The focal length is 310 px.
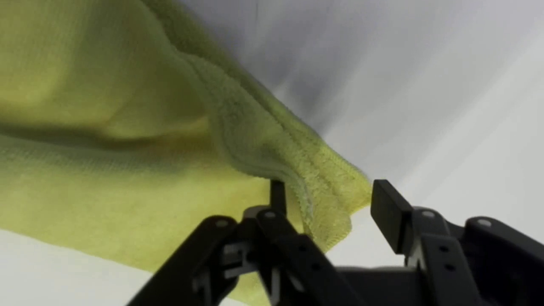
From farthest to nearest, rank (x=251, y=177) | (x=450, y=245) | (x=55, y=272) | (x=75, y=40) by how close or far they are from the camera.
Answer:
(x=55, y=272), (x=251, y=177), (x=75, y=40), (x=450, y=245)

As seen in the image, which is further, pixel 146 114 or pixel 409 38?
pixel 409 38

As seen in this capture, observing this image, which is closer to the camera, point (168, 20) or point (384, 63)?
point (168, 20)

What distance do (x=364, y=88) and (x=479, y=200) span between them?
0.18m

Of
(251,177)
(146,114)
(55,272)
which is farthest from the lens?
(55,272)

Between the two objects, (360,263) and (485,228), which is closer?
(485,228)

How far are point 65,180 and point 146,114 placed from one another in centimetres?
5.2

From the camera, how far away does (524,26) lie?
7.68 inches

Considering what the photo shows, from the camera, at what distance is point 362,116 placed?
0.667ft

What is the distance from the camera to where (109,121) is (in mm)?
153

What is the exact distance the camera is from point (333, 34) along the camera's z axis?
0.17 meters

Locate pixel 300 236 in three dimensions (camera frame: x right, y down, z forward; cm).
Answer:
(0.9, 2.7, 10.2)

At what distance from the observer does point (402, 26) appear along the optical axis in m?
0.18

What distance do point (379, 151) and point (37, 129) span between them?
0.662 ft

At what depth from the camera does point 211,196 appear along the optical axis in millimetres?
180

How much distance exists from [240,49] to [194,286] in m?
0.12

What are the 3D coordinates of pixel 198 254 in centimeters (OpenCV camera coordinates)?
(-2.4, 3.2, 10.0)

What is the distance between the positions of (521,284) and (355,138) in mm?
123

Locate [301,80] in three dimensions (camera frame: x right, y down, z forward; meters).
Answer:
(0.016, -0.043, 0.180)

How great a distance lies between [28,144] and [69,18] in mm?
61

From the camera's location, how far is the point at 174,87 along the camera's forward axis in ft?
0.50

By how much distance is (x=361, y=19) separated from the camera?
0.17 m

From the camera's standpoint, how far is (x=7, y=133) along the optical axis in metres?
0.14
